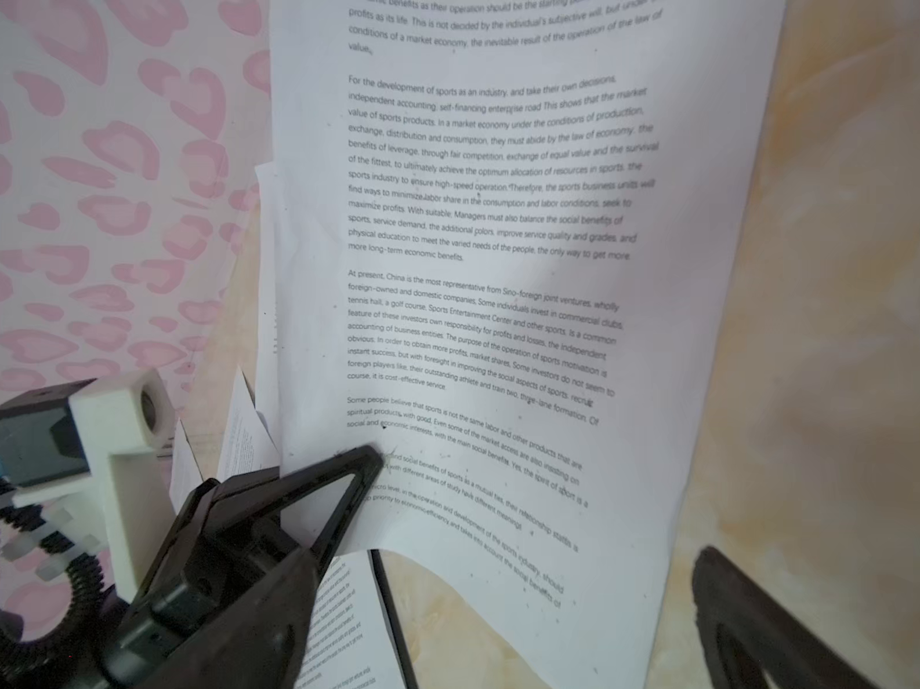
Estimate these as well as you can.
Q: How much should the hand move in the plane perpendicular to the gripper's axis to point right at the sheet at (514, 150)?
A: 0.009 m right and 0.083 m up
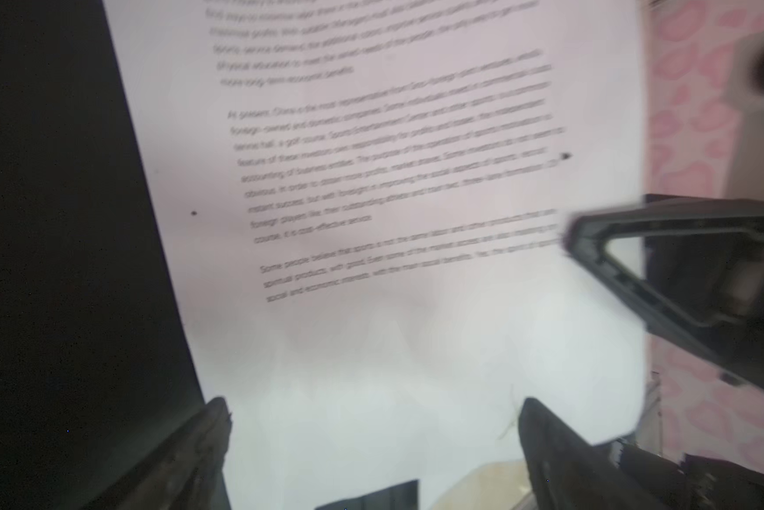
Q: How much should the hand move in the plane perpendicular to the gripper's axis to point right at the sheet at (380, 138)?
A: 0.005 m right and 0.069 m up
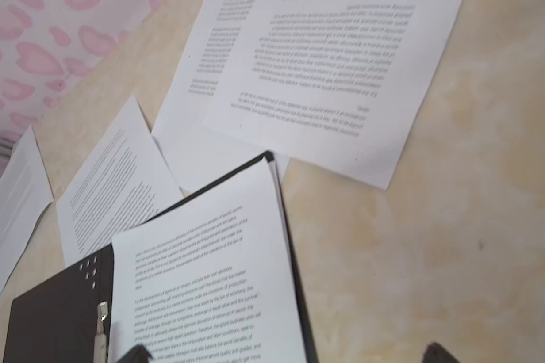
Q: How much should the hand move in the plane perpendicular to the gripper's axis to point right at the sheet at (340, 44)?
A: 0.051 m right and 0.079 m up
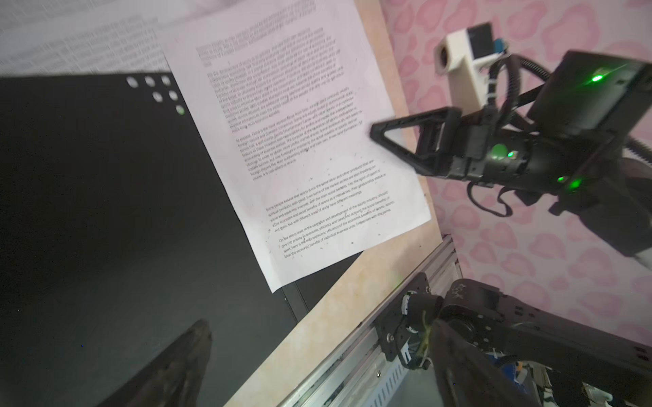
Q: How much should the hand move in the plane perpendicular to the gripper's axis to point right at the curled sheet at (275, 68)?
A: 0.045 m left and 0.099 m up
